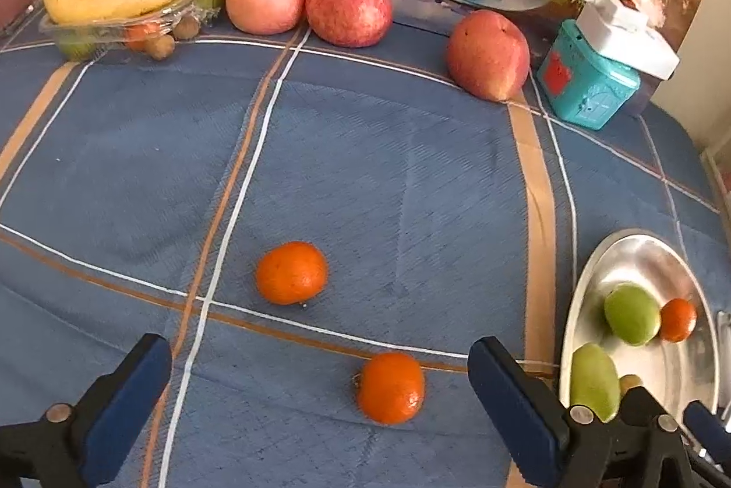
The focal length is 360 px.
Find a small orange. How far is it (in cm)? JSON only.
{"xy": [289, 272], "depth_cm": 17.0}
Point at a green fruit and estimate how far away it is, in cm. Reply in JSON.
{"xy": [593, 375], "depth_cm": 14.7}
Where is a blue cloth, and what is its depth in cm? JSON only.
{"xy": [130, 188], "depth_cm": 21.7}
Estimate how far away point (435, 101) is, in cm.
26.5
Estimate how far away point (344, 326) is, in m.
0.189
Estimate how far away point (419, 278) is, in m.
0.203
